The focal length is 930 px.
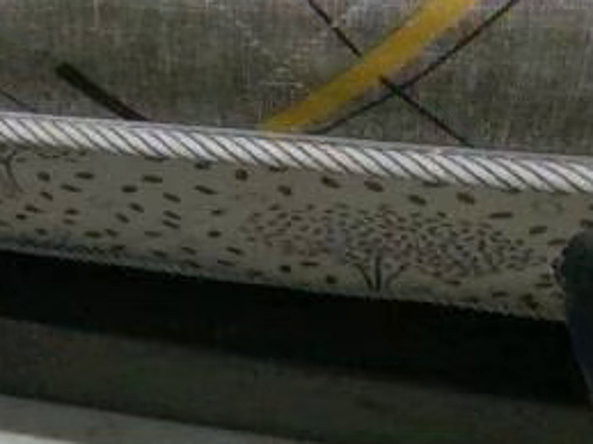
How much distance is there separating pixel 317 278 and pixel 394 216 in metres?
0.085

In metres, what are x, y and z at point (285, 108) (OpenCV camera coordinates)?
(-0.004, -0.034, 0.287)

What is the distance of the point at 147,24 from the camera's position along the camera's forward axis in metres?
0.276

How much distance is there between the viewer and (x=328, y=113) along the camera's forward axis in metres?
0.286

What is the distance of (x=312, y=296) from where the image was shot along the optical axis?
16.84 inches

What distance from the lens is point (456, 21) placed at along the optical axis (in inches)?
10.17

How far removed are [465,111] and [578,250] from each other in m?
0.176

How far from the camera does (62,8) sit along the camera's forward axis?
0.913 feet

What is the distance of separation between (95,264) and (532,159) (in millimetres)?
226

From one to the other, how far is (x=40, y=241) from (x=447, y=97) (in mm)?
225

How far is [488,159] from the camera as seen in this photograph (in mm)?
286

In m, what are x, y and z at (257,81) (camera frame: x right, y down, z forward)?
(-0.012, -0.042, 0.280)

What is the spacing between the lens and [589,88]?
26.5cm

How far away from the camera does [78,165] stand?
1.097 feet

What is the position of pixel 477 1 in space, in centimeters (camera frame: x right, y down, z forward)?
(4.7, -5.9, 25.5)

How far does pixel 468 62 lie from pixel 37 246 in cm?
24.3

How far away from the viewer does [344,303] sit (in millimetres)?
428
